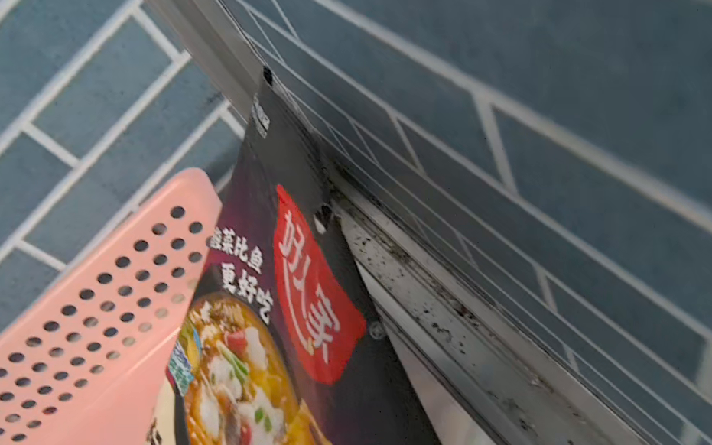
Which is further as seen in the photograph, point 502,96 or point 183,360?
point 183,360

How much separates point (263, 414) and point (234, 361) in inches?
1.33

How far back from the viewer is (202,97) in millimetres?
378

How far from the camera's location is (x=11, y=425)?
0.346 m

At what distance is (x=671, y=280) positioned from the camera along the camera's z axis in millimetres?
113

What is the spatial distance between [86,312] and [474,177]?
0.887ft

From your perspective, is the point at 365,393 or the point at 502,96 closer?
the point at 502,96

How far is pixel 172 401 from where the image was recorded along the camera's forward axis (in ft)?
0.845

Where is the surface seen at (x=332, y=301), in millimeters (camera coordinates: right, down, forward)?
(-7, 25, 164)

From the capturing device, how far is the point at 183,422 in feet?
0.810

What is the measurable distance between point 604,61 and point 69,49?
316mm

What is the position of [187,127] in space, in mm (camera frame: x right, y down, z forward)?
(-119, -60, 380)

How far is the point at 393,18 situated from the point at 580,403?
221mm

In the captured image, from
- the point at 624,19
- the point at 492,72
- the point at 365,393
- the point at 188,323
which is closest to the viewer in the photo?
the point at 624,19

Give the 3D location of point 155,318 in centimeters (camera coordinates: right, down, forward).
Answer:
(-13.9, 6.4, 35.4)

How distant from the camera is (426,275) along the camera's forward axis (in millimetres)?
351

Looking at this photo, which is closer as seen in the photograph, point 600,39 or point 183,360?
point 600,39

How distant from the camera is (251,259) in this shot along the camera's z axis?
8.84 inches

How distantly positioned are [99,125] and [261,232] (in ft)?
0.620

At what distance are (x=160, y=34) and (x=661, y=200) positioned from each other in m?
0.324

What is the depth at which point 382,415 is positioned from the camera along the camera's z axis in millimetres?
142

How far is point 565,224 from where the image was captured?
13.8cm

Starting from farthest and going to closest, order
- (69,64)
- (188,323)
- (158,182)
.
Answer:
(158,182) → (69,64) → (188,323)
